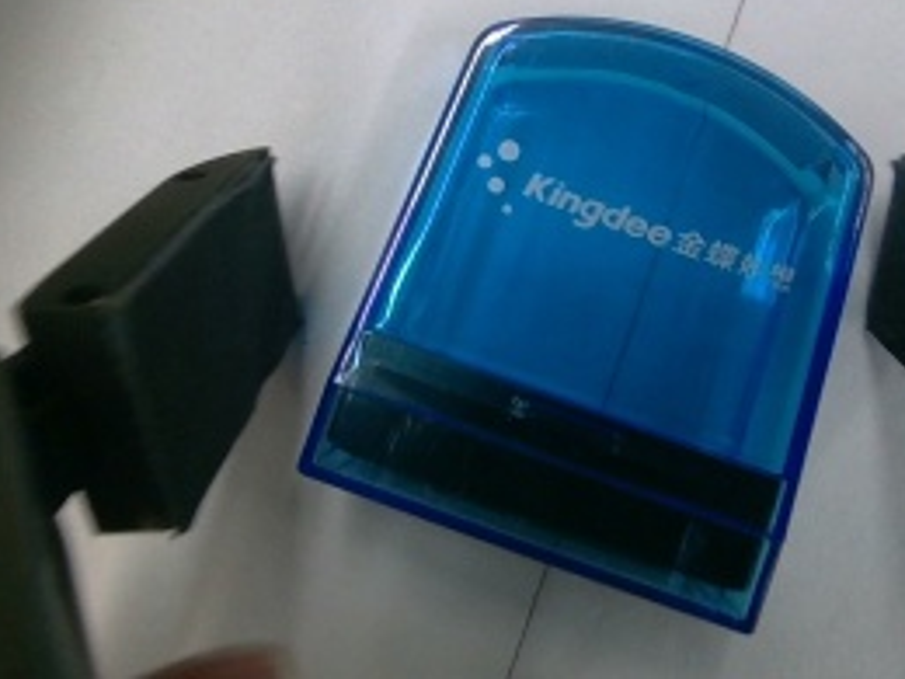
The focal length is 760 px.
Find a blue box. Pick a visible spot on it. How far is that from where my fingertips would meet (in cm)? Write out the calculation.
Where the fingertips would meet: pixel (565, 228), depth ≈ 10.8 cm
Blue box: pixel (607, 315), depth ≈ 8.1 cm
Forward = object depth - fingertip depth = 8.1 - 10.8 = -2.7 cm
Right of the fingertips ≈ 0.3 cm
Down from the fingertips ≈ 1.0 cm
Total distance = sqrt(forward^2 + right^2 + down^2) = sqrt((-2.7)^2 + 0.3^2 + 1.0^2) = 2.9 cm
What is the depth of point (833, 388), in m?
0.10
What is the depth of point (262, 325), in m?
0.08
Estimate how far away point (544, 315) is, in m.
0.08
